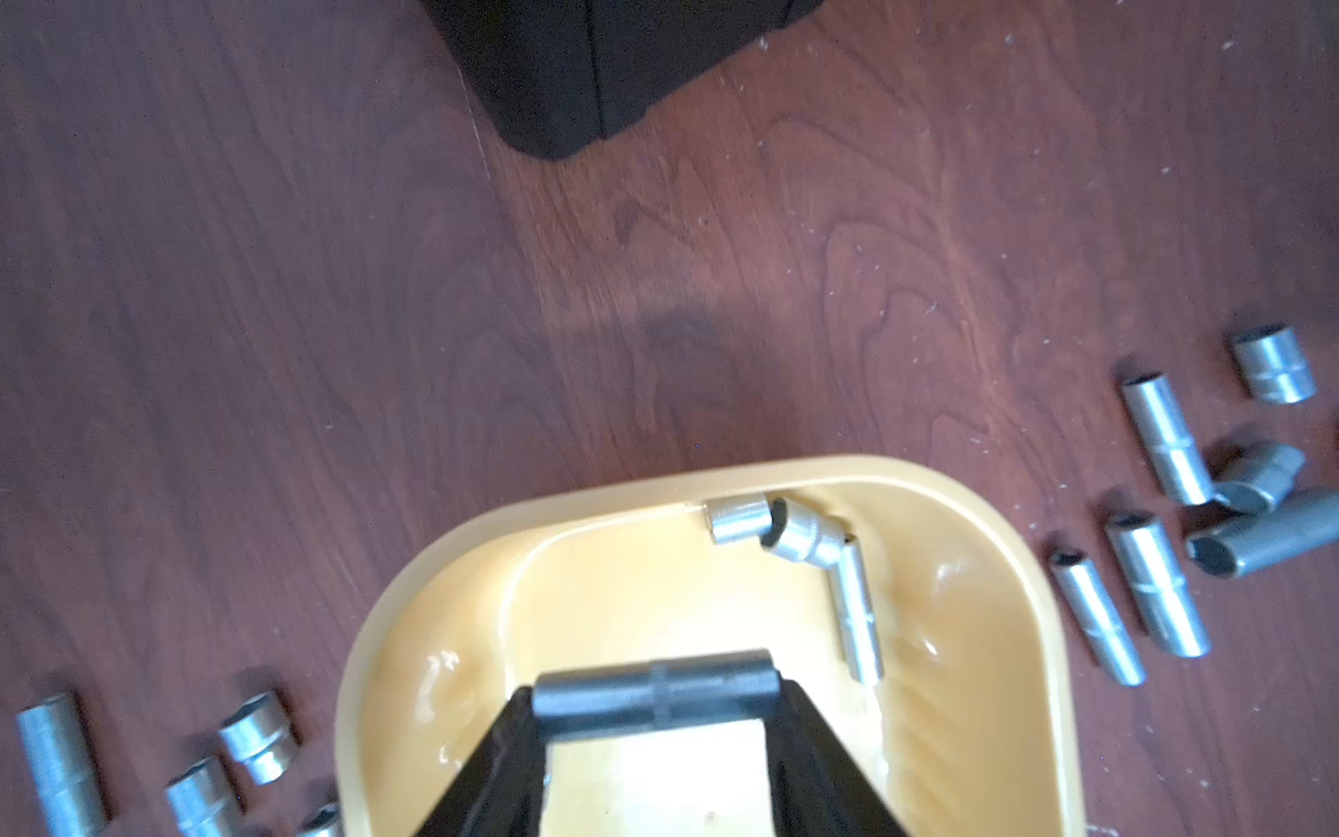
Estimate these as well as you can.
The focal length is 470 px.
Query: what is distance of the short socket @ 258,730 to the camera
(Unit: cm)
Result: Maybe 16 centimetres.
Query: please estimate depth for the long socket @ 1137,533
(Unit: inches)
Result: The camera is 7 inches from the long socket @ 1137,533.
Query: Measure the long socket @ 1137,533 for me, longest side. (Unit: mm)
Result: Estimated 55 millimetres.
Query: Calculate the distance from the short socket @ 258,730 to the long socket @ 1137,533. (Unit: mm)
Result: That's roughly 313 millimetres.
